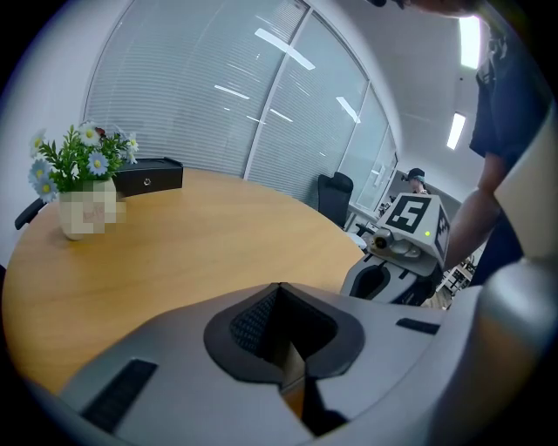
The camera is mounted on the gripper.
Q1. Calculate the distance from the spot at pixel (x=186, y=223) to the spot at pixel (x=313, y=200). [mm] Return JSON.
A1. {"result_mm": 1452}

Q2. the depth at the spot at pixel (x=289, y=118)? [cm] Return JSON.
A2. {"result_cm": 86.9}

